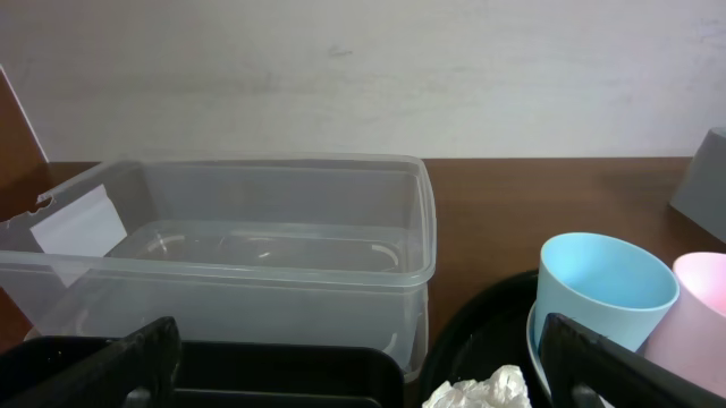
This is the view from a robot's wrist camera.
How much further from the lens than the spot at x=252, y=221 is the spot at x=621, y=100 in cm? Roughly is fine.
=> 15 cm
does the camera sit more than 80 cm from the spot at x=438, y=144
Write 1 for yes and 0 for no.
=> 0
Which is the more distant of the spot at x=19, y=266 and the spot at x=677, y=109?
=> The spot at x=677, y=109
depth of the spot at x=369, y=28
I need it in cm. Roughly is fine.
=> 53 cm
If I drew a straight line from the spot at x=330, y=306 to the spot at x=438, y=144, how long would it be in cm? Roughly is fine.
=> 45 cm
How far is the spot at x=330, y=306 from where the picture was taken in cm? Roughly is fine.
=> 22 cm
